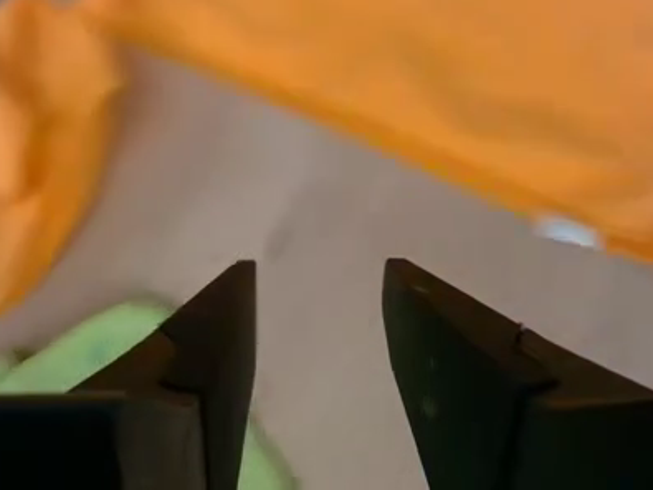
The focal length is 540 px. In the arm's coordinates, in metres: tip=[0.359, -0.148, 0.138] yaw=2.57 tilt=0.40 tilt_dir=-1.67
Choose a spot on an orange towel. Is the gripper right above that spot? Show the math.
Orange towel: at (533, 35)
Where the gripper would land: (348, 240)
Error right in the image ≈ 0.078 m
Error up in the image ≈ 0.088 m
Image right, in the arm's axes = (cos(yaw), sin(yaw)) = (cos(2.57), sin(2.57)) = (-0.841, 0.541)
Image up, in the arm's axes = (-sin(yaw), cos(yaw)) = (-0.541, -0.841)
Move = error right × image right + error up × image up = 0.078 × (-0.841, 0.541) + 0.088 × (-0.541, -0.841) = (-0.113, -0.032) m
New position = tip + move = (0.359, -0.148) + (-0.113, -0.032) = (0.246, -0.180) m
Distance to move = √((-0.113)² + (-0.032)²) = 0.117 m
Lined up (within 0.02 m)? 0.117 ≥ 0.02, so no
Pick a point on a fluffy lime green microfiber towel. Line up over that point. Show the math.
Fluffy lime green microfiber towel: at (88, 348)
Where the gripper would land: (348, 240)
Error right in the image ≈ -0.133 m
Error up in the image ≈ -0.057 m
Image right, in the arm's axes = (cos(yaw), sin(yaw)) = (cos(2.57), sin(2.57)) = (-0.841, 0.541)
Image up, in the arm's axes = (-sin(yaw), cos(yaw)) = (-0.541, -0.841)
Move = error right × image right + error up × image up = -0.133 × (-0.841, 0.541) + (-0.057) × (-0.541, -0.841) = (0.143, -0.024) m
New position = tip + move = (0.359, -0.148) + (0.143, -0.024) = (0.502, -0.172) m
Distance to move = √(0.143² + (-0.024)²) = 0.145 m
Already lined up (within 0.02 m)? 0.145 ≥ 0.02, so no
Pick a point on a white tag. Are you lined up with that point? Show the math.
White tag: at (554, 227)
Where the gripper would land: (348, 240)
Error right in the image ≈ 0.088 m
Error up in the image ≈ 0.007 m
Image right, in the arm's axes = (cos(yaw), sin(yaw)) = (cos(2.57), sin(2.57)) = (-0.841, 0.541)
Image up, in the arm's axes = (-sin(yaw), cos(yaw)) = (-0.541, -0.841)
Move = error right × image right + error up × image up = 0.088 × (-0.841, 0.541) + 0.007 × (-0.541, -0.841) = (-0.078, 0.042) m
New position = tip + move = (0.359, -0.148) + (-0.078, 0.042) = (0.281, -0.106) m
Distance to move = √((-0.078)² + 0.042²) = 0.089 m
Lined up (within 0.02 m)? 0.089 ≥ 0.02, so no
